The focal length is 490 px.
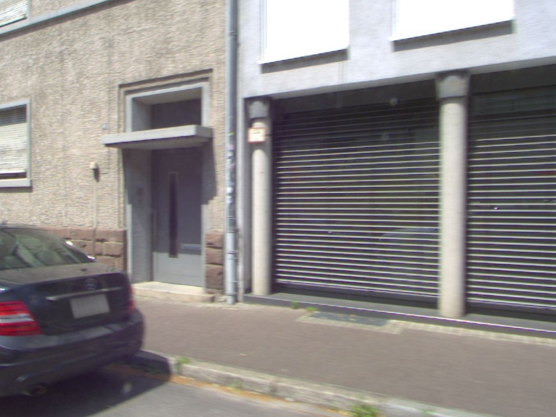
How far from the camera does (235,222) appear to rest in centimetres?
702

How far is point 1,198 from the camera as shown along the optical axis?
9.45 metres

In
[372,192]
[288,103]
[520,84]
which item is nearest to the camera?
[520,84]

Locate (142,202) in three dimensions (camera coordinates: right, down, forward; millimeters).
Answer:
(-2300, -87, 8131)

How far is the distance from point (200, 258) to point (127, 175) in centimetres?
182

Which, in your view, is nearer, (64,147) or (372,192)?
(372,192)

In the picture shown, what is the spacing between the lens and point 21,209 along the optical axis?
9181mm

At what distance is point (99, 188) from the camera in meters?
8.24

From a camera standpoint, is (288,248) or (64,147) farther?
(64,147)

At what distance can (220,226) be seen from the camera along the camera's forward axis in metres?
7.19

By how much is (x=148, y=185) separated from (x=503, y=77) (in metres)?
5.31

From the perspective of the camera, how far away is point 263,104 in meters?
6.94

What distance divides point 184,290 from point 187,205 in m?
1.37

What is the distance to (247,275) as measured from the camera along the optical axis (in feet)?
23.5

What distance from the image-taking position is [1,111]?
9633 millimetres

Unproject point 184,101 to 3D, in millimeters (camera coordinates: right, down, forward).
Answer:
(-1544, -1709, 8042)

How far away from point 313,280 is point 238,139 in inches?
87.0

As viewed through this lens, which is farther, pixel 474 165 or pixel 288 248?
pixel 288 248

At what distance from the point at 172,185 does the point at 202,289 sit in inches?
70.0

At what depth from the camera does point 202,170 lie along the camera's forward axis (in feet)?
25.9

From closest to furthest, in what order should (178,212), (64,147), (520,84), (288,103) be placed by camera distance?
(520,84) → (288,103) → (178,212) → (64,147)

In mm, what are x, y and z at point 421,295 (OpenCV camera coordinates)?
(1732, 1032, 6426)

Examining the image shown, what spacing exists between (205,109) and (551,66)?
169 inches
